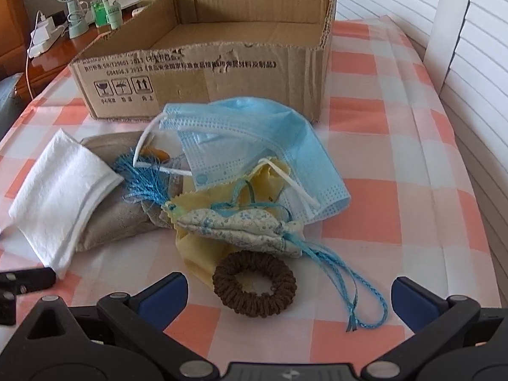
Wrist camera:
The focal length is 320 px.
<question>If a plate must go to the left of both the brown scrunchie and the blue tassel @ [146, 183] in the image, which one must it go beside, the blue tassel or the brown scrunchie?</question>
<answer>the blue tassel</answer>
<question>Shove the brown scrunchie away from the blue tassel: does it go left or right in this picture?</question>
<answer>right</answer>
